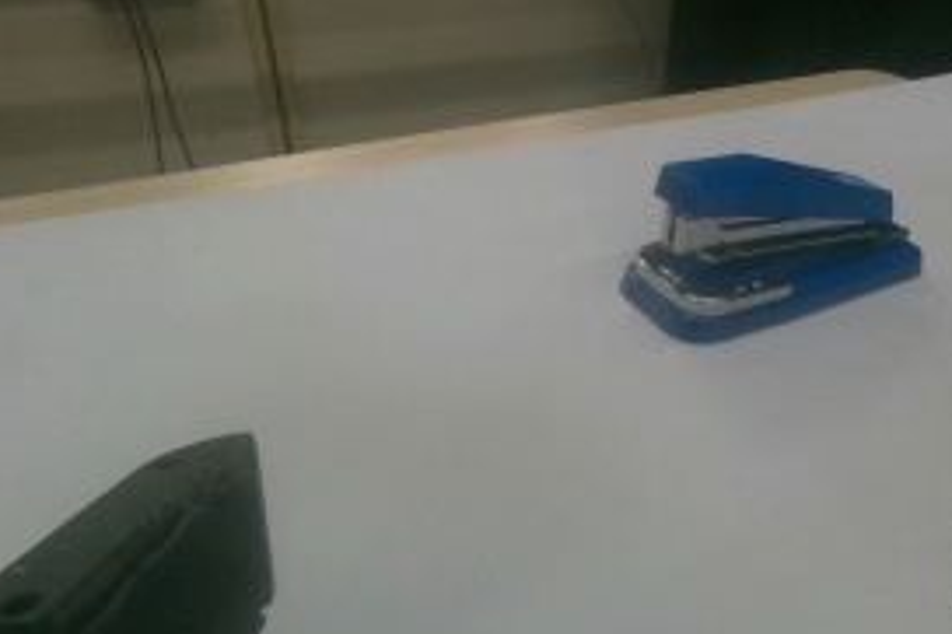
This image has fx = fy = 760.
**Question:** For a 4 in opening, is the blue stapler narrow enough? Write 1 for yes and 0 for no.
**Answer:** 1

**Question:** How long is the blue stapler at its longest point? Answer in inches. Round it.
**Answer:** 5

